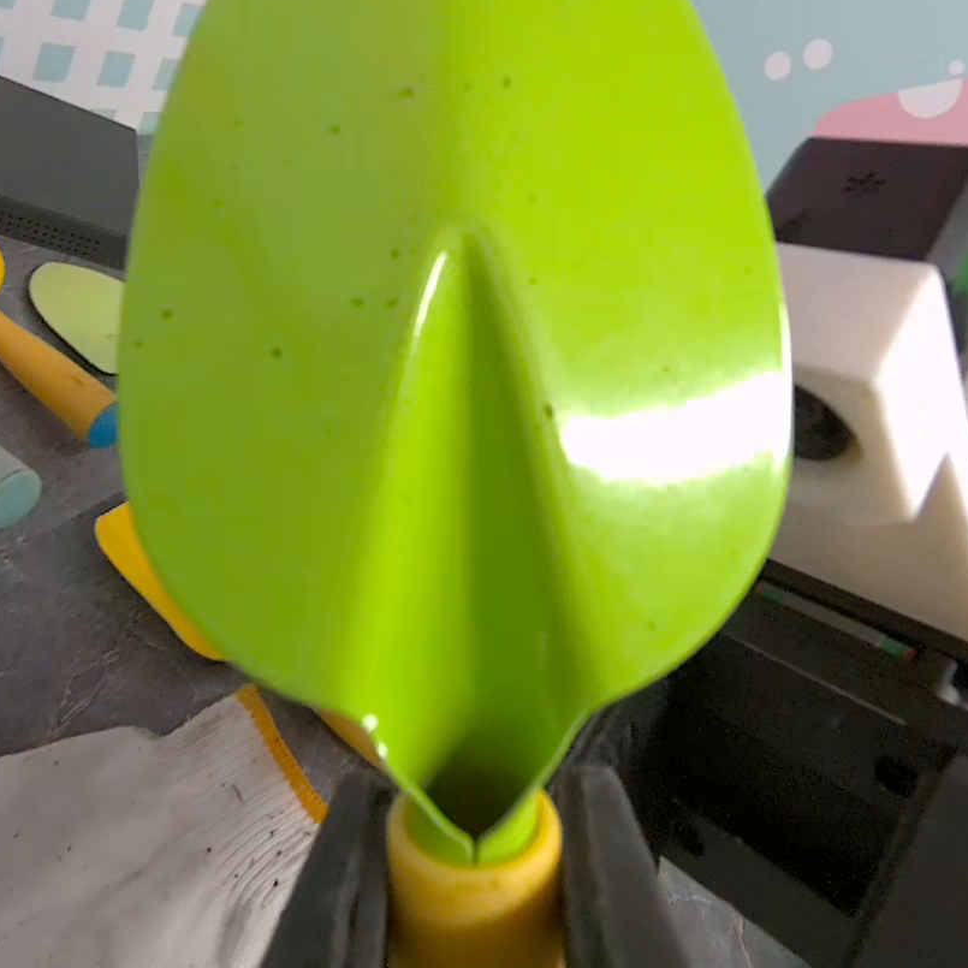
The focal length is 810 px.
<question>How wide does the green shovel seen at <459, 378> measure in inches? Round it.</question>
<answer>3</answer>
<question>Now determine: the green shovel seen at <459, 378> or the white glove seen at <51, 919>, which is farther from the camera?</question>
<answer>white glove</answer>
